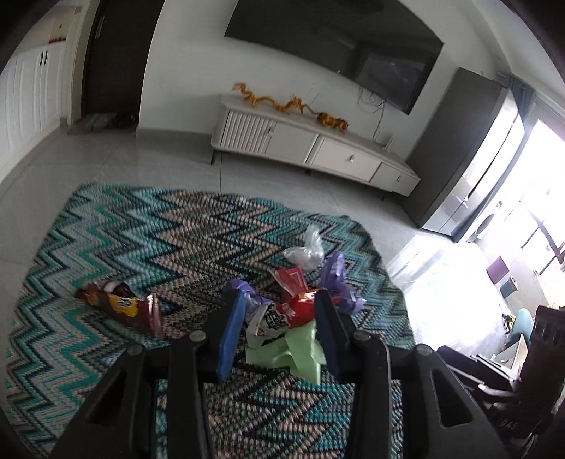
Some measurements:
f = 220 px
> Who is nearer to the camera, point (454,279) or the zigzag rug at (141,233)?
zigzag rug at (141,233)
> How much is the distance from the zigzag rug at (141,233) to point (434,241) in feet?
7.5
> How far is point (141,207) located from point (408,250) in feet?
5.4
